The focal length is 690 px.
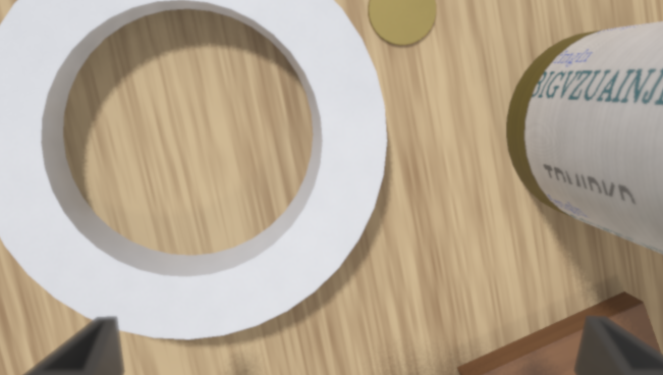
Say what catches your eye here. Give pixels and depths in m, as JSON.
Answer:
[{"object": "block", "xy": [545, 363], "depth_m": 0.226}, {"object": "coin", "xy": [401, 9], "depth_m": 0.212}]

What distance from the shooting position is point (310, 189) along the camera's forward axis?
0.199 metres

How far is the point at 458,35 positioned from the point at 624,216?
8.0 centimetres

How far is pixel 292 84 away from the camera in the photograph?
0.212 m

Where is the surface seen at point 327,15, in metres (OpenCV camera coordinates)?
(-0.001, -0.047, 0.187)

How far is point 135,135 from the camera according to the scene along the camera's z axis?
20.8cm

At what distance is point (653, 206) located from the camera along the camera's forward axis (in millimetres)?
151

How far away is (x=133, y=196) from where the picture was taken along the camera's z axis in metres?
0.211

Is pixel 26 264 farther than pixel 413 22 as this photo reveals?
No

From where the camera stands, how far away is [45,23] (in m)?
0.177

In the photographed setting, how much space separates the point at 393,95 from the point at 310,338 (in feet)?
0.273

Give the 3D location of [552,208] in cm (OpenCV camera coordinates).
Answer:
(7.2, 0.7, 22.9)

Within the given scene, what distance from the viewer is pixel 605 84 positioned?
0.170 meters

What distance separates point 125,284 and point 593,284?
15.3 centimetres

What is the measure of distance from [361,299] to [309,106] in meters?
0.065

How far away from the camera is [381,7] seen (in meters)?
0.211
